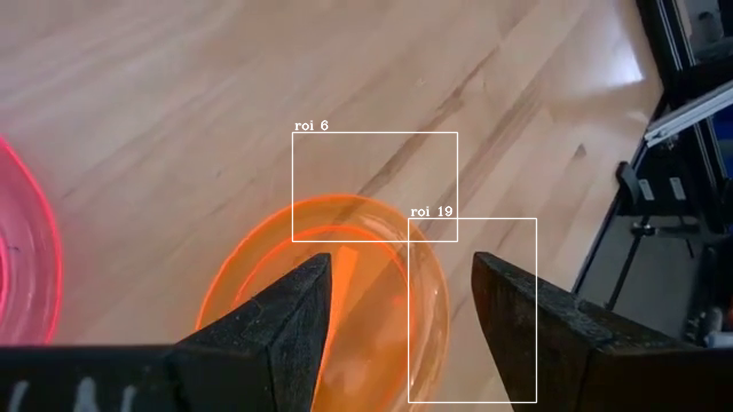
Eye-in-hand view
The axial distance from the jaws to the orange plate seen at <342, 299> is 9 cm.
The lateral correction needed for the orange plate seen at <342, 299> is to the left.
